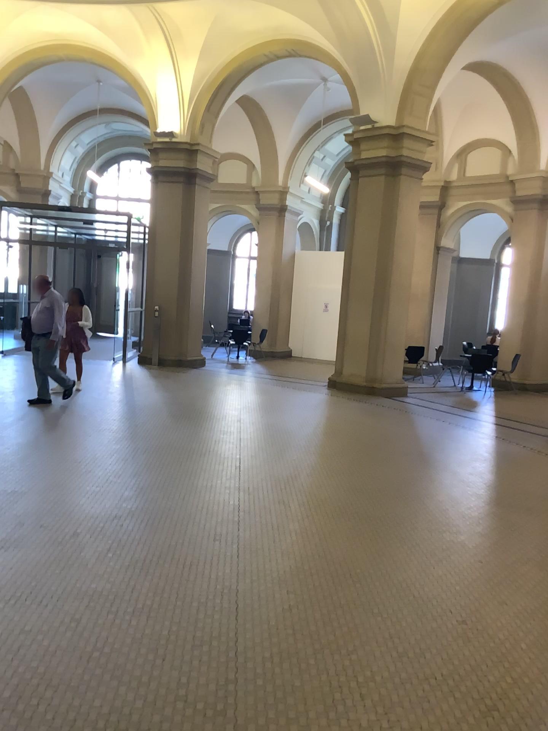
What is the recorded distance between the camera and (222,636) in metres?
2.84

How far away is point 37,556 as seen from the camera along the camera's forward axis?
11.6ft

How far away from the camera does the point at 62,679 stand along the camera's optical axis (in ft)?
8.05

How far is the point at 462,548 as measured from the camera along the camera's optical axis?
13.4 ft

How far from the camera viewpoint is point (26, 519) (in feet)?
13.3

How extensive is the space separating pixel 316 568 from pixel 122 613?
3.89 ft

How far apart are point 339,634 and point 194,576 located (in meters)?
0.91

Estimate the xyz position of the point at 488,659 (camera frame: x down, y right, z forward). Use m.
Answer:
(1.40, 0.99, 2.81)

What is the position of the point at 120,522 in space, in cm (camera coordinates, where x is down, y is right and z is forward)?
(112, -104, 413)

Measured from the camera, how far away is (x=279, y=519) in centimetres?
436

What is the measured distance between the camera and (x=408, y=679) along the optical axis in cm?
261

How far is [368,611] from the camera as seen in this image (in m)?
3.15

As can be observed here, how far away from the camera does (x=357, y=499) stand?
16.0 feet

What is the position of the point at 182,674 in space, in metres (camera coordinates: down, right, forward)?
(1.32, -0.38, 2.54)
